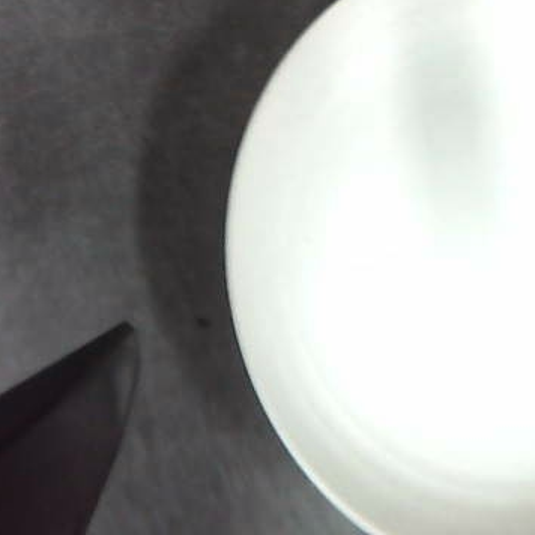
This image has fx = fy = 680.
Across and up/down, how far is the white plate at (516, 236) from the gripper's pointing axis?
right by 5.4 centimetres / down by 3.5 centimetres
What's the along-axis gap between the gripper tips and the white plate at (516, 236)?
11.6 centimetres
